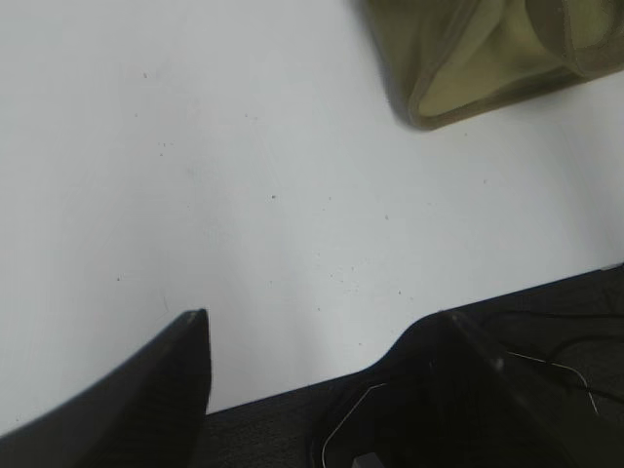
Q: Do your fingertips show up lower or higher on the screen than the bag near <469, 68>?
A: The fingertips are lower in the camera image.
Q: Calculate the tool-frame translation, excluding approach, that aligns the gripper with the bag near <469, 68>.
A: It's 0.102 meters right and 0.050 meters up in the gripper's frame.
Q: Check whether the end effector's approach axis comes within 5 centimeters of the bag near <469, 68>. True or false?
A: False
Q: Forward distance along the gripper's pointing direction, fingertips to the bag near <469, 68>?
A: It's 0.238 meters.
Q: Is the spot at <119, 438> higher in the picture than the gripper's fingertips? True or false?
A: False.
